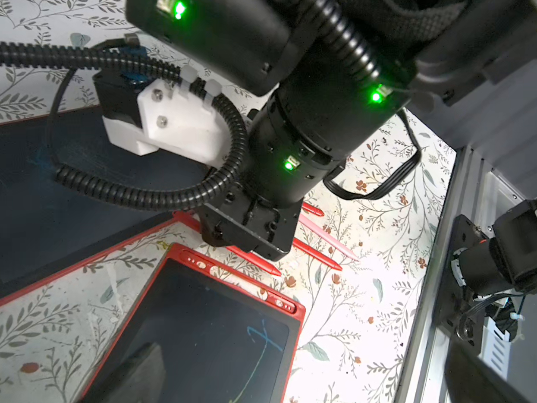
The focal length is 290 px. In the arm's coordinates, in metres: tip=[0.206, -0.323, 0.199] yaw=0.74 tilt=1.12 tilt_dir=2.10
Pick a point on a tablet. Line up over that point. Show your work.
Tablet: at (210, 360)
Going straight down, the gripper lands at: (210, 387)
Offset right in the image ≈ -0.003 m
Offset up in the image ≈ 0.018 m
Image right, in the arm's axes = (cos(yaw), sin(yaw)) = (cos(0.74), sin(0.74)) = (0.738, 0.674)
Image up, in the arm's axes = (-sin(yaw), cos(yaw)) = (-0.674, 0.738)
Move = offset right · image right + offset up · image up = -0.003 · (0.738, 0.674) + 0.018 · (-0.674, 0.738) = (-0.014, 0.011) m
Goal = tip + move = (0.206, -0.323) + (-0.014, 0.011) = (0.192, -0.312) m
Distance to move = √((-0.014)² + 0.011²) = 0.018 m
Already lined up (within 0.02 m)? 0.018 < 0.02, so yes
